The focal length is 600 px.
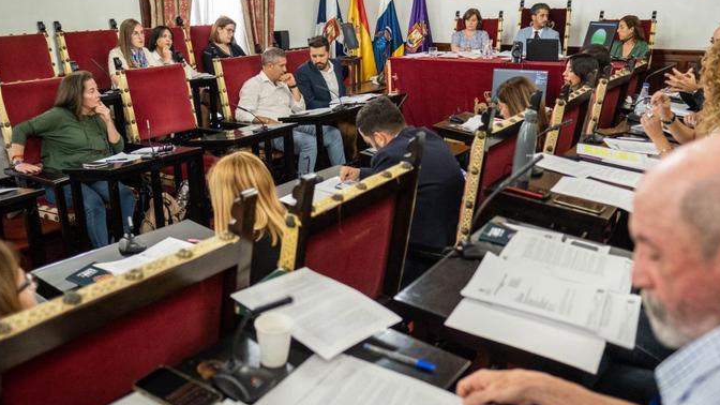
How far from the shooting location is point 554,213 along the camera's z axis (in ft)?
6.50

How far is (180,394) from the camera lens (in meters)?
1.02

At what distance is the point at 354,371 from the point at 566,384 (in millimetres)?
372

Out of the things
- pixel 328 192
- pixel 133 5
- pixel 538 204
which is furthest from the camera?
pixel 133 5

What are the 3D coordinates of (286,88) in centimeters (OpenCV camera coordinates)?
(-54, -85, 450)

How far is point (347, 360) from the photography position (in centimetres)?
113

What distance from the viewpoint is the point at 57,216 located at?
10.1ft

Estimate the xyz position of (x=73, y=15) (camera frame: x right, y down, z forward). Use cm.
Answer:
(-255, -167, 554)

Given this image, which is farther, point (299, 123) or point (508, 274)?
point (299, 123)

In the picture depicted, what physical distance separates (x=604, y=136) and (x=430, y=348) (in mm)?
2306

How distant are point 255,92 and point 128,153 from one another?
137 centimetres

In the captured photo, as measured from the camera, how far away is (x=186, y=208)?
365cm

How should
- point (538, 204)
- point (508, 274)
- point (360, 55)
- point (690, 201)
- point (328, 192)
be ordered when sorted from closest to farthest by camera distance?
point (690, 201) → point (508, 274) → point (538, 204) → point (328, 192) → point (360, 55)

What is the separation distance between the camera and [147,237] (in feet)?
6.58

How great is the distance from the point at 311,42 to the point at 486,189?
118 inches

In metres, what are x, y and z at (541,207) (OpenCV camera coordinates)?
(0.61, 0.02, 2.00)

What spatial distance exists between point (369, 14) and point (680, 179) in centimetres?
829

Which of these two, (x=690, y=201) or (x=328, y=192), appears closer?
(x=690, y=201)

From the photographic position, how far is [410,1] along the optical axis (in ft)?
26.5

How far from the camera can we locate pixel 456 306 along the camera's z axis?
1311 mm

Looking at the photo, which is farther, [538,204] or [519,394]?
[538,204]

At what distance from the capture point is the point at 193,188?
3.59m

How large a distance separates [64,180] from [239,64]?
1887mm
